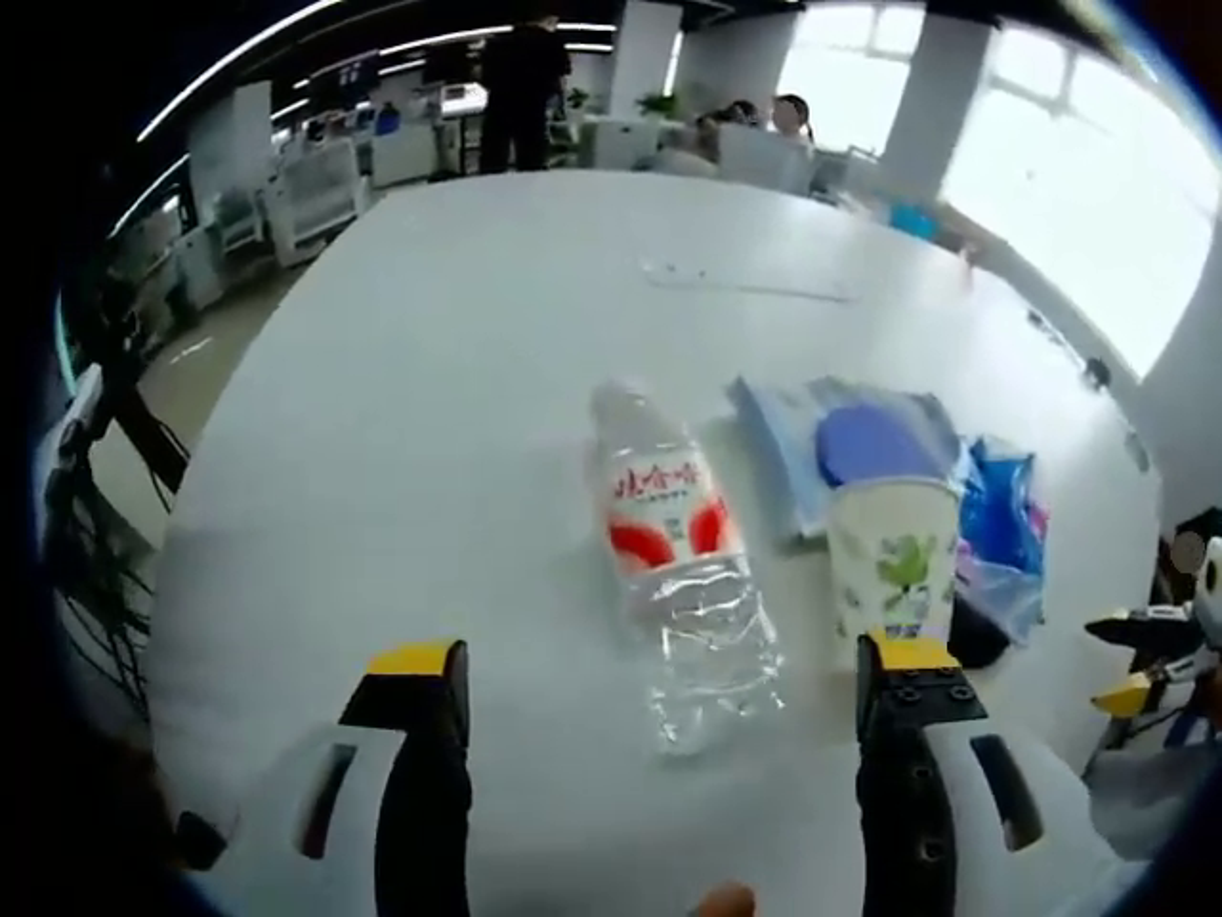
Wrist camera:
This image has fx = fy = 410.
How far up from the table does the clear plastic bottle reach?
I'd say 2.3 inches.
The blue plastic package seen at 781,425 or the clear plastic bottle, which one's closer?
The clear plastic bottle sits closer.
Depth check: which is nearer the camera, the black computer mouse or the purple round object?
The black computer mouse is nearer the lens.
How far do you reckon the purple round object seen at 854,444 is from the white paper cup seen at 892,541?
Straight line: 4.8 inches.
